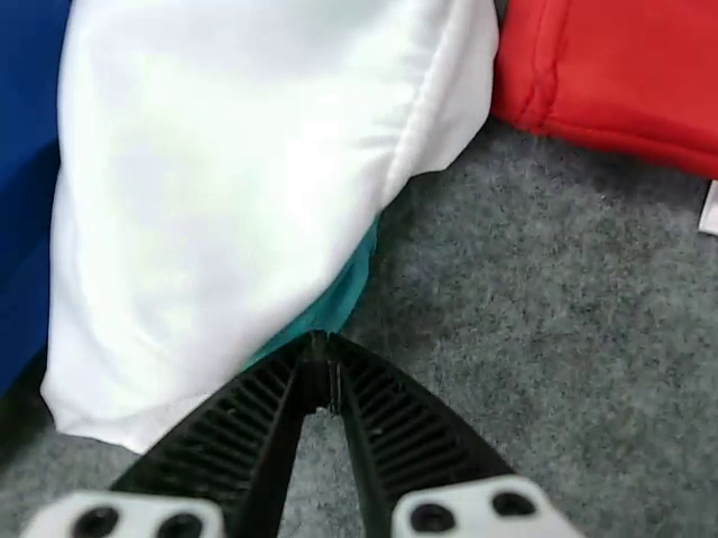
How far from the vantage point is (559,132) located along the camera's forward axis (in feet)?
0.449

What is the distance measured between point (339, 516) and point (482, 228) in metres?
0.095

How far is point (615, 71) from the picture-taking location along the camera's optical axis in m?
0.127

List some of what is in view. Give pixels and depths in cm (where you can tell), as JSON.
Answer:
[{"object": "teal shirt", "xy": [342, 286]}, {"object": "white shirt", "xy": [237, 191], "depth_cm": 11.1}]

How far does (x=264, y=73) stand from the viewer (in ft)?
0.361

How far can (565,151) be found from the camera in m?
0.156

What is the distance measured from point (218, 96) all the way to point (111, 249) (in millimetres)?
40

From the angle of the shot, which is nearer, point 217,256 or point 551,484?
point 217,256

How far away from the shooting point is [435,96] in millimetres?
107

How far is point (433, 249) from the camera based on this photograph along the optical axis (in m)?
0.156

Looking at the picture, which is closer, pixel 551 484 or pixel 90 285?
pixel 90 285

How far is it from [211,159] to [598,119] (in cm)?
9.6

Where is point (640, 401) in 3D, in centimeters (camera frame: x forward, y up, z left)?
(14.6, -4.0, -8.4)

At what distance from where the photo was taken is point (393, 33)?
0.349 feet

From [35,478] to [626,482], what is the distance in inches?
6.88

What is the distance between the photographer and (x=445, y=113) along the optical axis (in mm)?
113

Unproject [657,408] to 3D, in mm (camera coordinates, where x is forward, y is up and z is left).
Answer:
(146, -42, -89)

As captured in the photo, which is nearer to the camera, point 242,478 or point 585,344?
point 242,478
